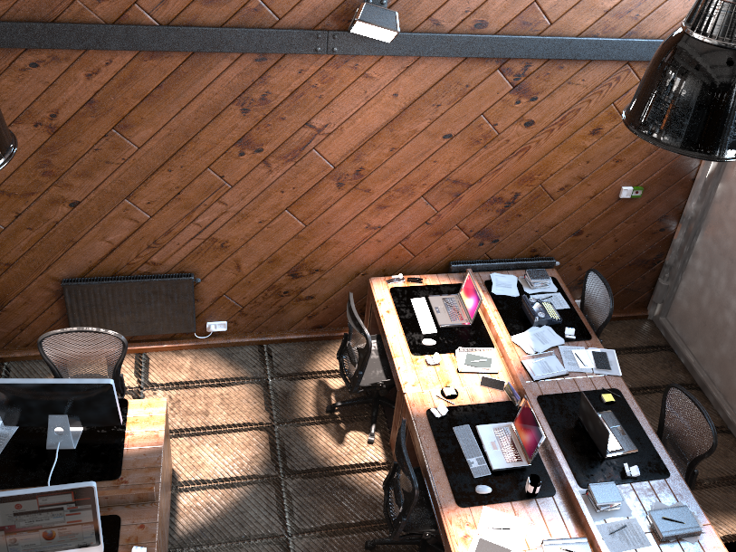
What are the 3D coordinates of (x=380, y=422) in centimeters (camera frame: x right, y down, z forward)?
(11, 119, 662)

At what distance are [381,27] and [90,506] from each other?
11.3 feet

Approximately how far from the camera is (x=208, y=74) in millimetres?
5657

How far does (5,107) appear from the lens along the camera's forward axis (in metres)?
5.54

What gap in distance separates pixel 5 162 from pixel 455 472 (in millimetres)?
3854

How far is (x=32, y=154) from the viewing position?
5.80 meters

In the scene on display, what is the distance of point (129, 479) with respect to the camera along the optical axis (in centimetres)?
509

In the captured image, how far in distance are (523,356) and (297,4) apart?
10.3 ft

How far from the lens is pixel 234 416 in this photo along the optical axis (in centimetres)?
654

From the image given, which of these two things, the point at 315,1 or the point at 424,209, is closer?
the point at 315,1

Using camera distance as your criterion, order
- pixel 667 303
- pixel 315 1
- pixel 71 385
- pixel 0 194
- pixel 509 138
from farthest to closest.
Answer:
pixel 667 303, pixel 509 138, pixel 0 194, pixel 315 1, pixel 71 385

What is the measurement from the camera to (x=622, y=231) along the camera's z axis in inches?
287

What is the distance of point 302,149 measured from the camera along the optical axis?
20.2 ft

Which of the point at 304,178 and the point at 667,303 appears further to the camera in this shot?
the point at 667,303

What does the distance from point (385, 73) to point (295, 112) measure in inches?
28.5

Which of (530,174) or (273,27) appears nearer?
(273,27)

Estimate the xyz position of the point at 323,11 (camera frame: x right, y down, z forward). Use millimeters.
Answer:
(-307, -1834, 5519)

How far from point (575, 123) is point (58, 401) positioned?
4355 millimetres

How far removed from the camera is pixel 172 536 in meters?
5.64

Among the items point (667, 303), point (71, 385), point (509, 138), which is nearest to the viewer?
point (71, 385)

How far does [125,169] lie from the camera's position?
5.99m

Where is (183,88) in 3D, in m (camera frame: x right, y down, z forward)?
(-1.30, -1.33, 5.68)

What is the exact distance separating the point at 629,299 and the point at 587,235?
3.39ft
